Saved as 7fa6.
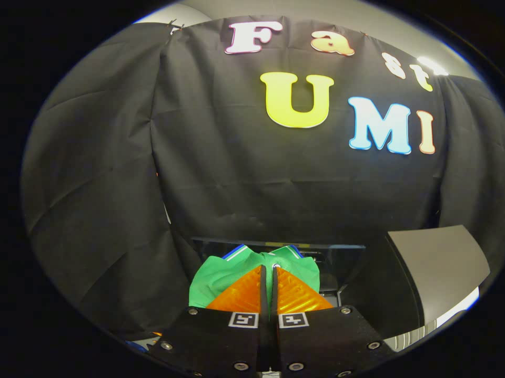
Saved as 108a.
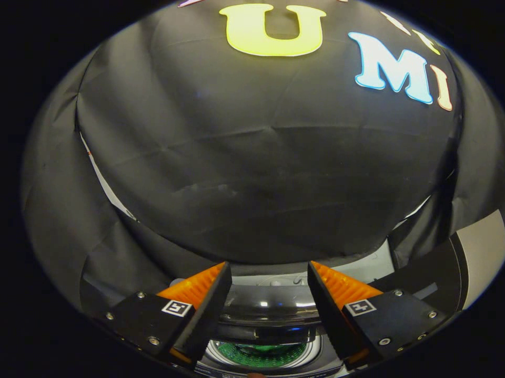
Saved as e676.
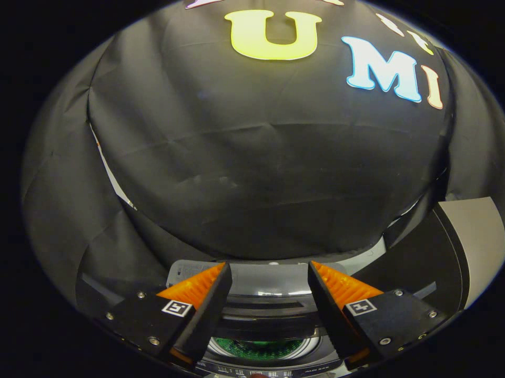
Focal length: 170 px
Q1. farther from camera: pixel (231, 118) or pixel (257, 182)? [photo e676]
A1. pixel (257, 182)

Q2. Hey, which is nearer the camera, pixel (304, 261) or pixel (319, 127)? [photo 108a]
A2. pixel (319, 127)

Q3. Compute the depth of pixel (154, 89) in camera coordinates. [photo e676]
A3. approximately 0.372 metres

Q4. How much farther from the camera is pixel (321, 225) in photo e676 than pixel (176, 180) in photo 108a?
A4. 0.302 metres

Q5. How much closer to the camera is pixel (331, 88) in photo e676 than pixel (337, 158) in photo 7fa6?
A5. 0.279 metres

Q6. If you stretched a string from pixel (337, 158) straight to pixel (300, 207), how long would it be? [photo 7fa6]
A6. approximately 0.329 metres

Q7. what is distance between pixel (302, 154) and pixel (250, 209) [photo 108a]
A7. approximately 0.307 metres

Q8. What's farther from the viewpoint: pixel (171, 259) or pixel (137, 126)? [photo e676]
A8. pixel (171, 259)

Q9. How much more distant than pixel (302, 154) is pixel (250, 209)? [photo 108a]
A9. approximately 0.119 metres

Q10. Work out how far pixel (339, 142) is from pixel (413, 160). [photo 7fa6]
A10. approximately 0.472 metres

